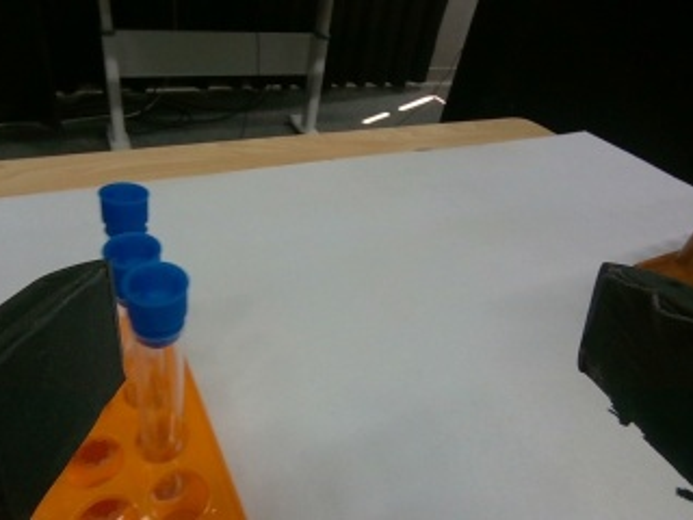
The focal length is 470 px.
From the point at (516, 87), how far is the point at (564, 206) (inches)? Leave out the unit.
40.7
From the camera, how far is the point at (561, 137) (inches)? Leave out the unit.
24.8
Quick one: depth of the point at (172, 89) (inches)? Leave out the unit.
80.3
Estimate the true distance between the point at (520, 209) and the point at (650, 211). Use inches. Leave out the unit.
6.0
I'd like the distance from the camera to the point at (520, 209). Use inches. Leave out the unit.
17.8
